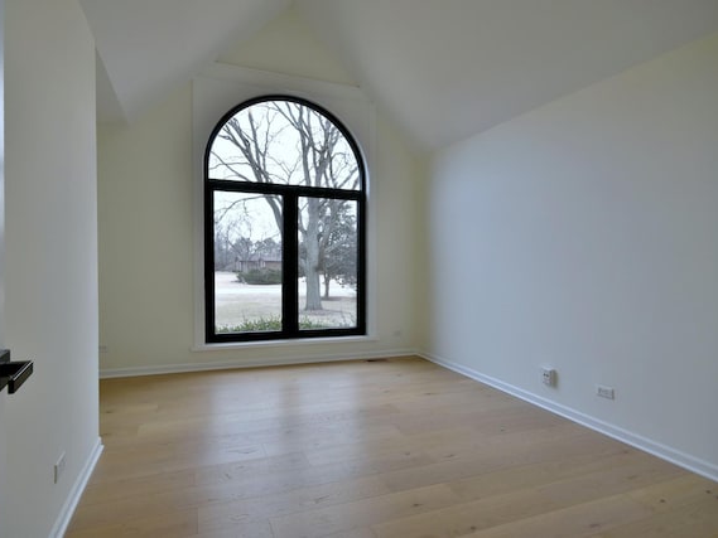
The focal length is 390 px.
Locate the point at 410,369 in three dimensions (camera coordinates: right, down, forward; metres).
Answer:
(0.56, 1.10, 4.27)

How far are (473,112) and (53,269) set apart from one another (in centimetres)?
352

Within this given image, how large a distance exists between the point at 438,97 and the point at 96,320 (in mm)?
3481

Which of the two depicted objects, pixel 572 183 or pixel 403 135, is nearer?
pixel 572 183

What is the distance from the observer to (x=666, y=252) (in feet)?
7.94

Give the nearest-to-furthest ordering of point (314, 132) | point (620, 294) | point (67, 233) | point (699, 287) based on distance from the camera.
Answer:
point (67, 233) < point (699, 287) < point (620, 294) < point (314, 132)

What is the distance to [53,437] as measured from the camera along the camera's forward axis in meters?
1.59

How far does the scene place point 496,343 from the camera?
3737 mm

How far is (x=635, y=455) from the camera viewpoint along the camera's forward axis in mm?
2442

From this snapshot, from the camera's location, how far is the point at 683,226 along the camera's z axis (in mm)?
2342

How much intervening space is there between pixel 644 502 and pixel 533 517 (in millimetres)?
620

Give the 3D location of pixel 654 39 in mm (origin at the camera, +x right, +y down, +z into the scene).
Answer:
(1777, -1385, 2398)

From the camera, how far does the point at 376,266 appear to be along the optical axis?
481cm

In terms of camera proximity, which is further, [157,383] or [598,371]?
[157,383]

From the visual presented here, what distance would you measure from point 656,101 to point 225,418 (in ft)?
11.8

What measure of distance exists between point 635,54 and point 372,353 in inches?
144

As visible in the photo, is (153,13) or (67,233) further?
(153,13)

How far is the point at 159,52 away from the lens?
115 inches

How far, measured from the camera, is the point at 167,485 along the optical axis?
1995mm

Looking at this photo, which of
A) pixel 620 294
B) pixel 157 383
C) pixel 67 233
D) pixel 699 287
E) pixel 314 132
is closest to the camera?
pixel 67 233

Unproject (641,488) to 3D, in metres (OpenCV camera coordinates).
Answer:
(1.48, 1.15, 2.08)

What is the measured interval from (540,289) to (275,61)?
144 inches

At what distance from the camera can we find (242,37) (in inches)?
162
